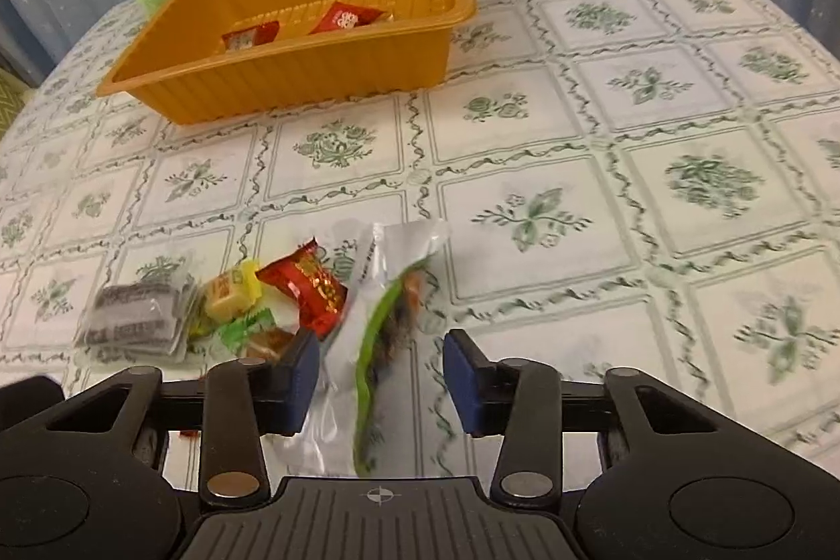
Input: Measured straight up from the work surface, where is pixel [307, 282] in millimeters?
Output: Pixel [307, 282] is 16 mm above the work surface.
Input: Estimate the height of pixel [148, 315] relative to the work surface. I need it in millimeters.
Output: Pixel [148, 315] is 24 mm above the work surface.
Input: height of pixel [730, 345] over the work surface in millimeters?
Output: Pixel [730, 345] is 0 mm above the work surface.
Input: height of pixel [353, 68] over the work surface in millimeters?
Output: Relative to the work surface, the height of pixel [353, 68] is 27 mm.
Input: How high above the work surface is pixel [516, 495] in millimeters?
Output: Relative to the work surface, the height of pixel [516, 495] is 118 mm.
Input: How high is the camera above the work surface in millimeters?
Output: The lens's height over the work surface is 184 mm.
